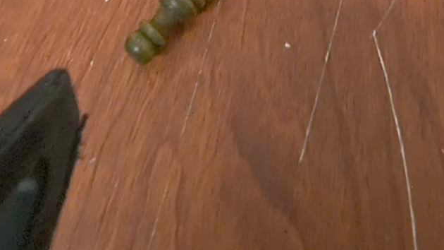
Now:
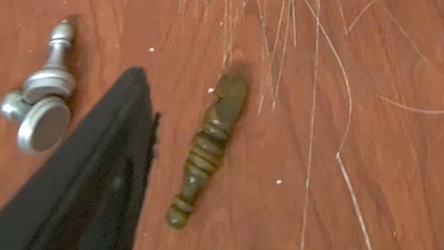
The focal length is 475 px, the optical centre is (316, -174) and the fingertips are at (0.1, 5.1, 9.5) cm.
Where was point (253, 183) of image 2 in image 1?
[251, 39]
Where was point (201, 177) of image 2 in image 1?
[184, 5]
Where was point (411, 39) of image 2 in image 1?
out of view
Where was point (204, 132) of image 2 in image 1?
out of view
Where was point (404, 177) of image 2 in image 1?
out of view
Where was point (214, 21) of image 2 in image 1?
out of view
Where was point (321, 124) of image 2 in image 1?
out of view
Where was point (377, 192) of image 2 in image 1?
[423, 91]
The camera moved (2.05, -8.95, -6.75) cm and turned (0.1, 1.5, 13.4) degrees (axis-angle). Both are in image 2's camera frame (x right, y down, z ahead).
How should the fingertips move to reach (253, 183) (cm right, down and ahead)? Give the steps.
Match in image 1: (251, 39)
Lens distortion: small, but non-square pixels can throw off triangulation
Depth by eye ≈ 23.1 cm
Right of the camera ≈ -3.1 cm
Down from the camera ≈ 16.2 cm
Offset = (right, down, depth) - fingertips = (-3.1, 16.2, 23.1) - (0.1, 5.1, 9.5) = (-3.2, 11.1, 13.6) cm
Between the fingers? no
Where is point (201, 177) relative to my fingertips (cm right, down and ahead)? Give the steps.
Match in image 1: (184, 5)
Lens distortion: small, but non-square pixels can throw off triangulation
Depth by eye ≈ 22.8 cm
Right of the camera ≈ -5.5 cm
Down from the camera ≈ 15.7 cm
Offset = (right, down, depth) - fingertips = (-5.5, 15.7, 22.8) - (0.1, 5.1, 9.5) = (-5.6, 10.6, 13.3) cm
Between the fingers? no
